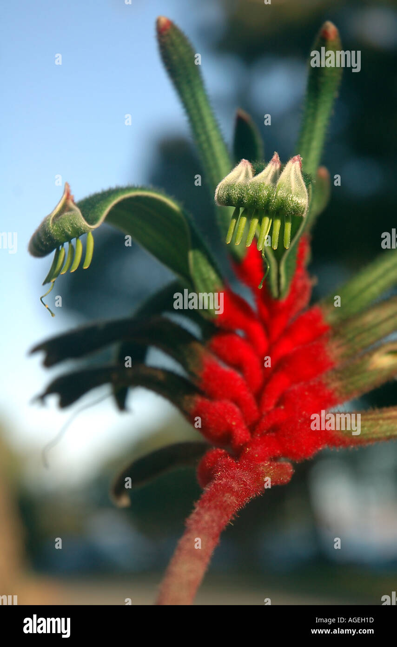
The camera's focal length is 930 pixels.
How far do you reckon point column 272, row 367 is from the red hairy stem @ column 213, row 522?
Answer: 6.1 cm
Which one is closer up, the red hairy stem @ column 213, row 522 or point column 272, row 367?
Answer: the red hairy stem @ column 213, row 522
Could you estimate how far point column 356, row 300 is from the camera?
Answer: 25.7 cm
